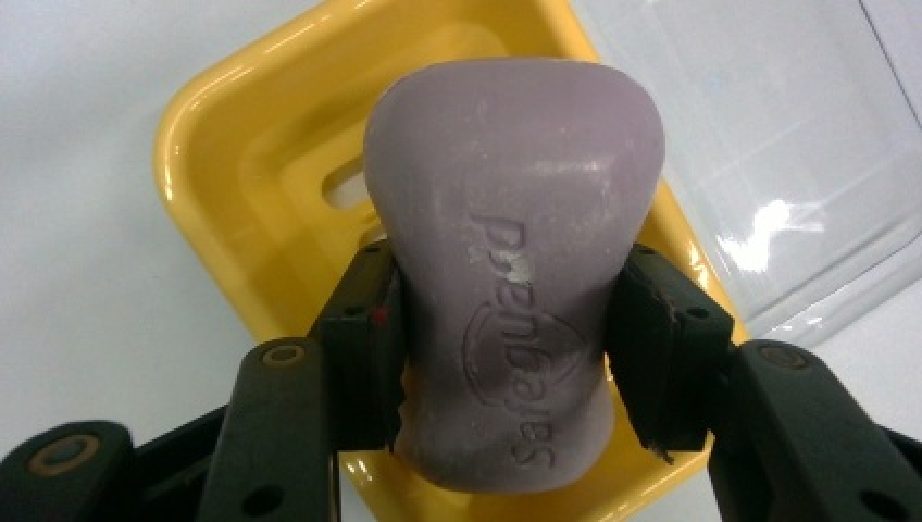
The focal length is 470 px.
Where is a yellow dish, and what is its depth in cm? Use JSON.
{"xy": [257, 155], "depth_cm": 11.1}
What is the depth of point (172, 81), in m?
0.124
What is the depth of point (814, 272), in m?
0.145
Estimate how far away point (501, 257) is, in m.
0.072
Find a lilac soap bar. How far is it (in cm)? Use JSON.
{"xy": [514, 144], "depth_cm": 6.8}
